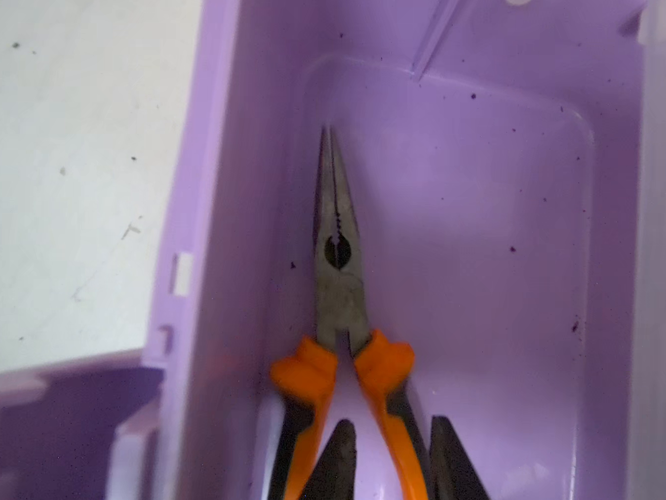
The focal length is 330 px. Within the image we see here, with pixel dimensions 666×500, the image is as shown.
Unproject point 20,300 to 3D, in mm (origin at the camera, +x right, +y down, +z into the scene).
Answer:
(-102, 16, 133)

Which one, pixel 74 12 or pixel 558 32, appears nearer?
pixel 558 32

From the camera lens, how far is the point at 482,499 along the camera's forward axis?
61mm

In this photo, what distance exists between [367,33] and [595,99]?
0.104m

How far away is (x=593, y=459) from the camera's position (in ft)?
0.420

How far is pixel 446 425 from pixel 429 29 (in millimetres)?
118

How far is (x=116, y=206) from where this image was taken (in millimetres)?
135

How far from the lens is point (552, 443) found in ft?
0.439

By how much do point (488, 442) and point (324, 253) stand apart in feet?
0.339

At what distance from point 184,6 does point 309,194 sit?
0.268ft

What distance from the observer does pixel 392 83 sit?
0.137 meters

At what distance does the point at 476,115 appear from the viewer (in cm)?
13.7

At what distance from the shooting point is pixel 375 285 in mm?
135

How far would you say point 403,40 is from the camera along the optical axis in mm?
122

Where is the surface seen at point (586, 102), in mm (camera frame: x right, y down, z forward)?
(115, -63, 132)

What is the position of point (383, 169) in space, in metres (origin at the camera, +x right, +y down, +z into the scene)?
(0.022, -0.031, 0.136)

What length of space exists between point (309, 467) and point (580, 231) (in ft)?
0.475

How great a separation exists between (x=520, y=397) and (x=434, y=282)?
6.2cm

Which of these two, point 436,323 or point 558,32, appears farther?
point 436,323

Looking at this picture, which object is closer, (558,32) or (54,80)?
(558,32)

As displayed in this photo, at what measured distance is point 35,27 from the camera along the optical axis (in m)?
0.137
